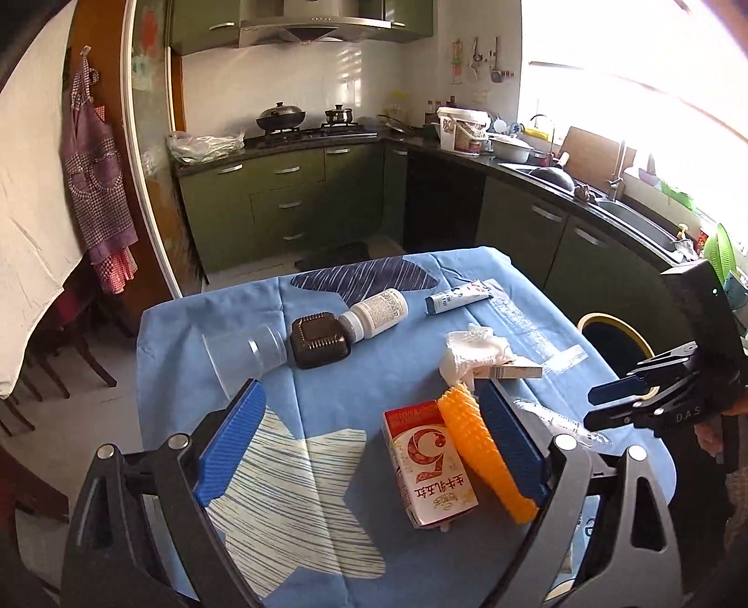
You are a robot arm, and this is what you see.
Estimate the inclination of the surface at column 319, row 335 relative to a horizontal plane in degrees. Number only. 6
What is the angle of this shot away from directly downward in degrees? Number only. 51
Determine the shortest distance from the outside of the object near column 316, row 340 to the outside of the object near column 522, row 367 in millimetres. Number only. 144
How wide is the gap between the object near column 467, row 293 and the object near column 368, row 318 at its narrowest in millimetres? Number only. 41
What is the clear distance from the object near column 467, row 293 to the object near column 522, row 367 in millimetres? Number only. 129
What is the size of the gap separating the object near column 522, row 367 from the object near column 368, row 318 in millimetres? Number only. 121
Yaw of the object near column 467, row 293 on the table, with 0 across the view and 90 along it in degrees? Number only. 24
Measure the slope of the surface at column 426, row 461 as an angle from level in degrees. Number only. 4
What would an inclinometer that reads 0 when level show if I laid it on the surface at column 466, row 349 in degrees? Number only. 8
